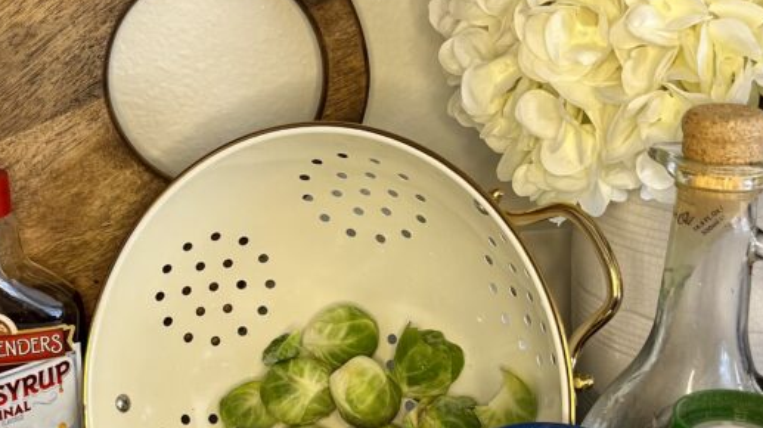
Roughly how far is the maple syrup bottle at pixel x=3, y=350 from the white colander at pixel x=270, y=287 in the actual scene? A rough figure will do.
122 millimeters
What's the depth of the syrup bottle label at pixel x=14, y=402 in this frame? A rough figure will do.
791 millimeters
depth from camera for the maple syrup bottle at pixel x=3, y=350
A rough figure will do.
789 millimeters
the depth at the white colander at pixel x=270, y=287? A rough figure will do.
812 millimeters
Work out how far the surface at x=145, y=50 is from the camera's viewpoint. A rough figure will do.
814 millimeters
The surface at x=185, y=65 — depth? A rough figure will do.
820 millimeters
How far does the camera sit from the surface at x=475, y=290? A rough figure will do.
777 millimeters
